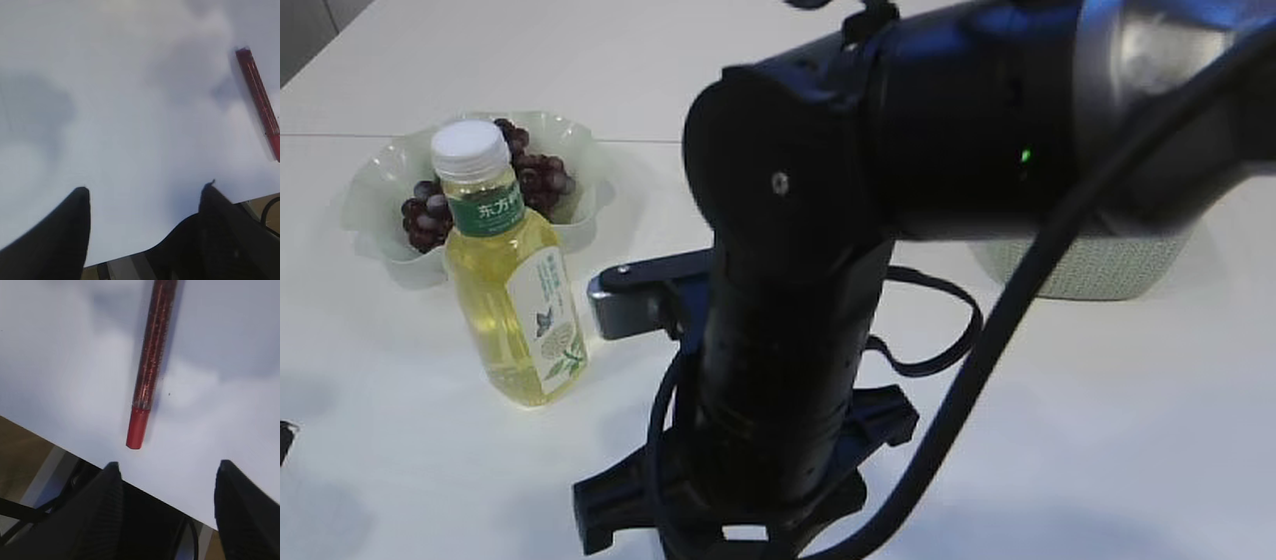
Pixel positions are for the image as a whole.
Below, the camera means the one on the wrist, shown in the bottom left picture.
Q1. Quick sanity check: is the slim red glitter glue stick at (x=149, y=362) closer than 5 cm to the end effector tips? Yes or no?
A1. no

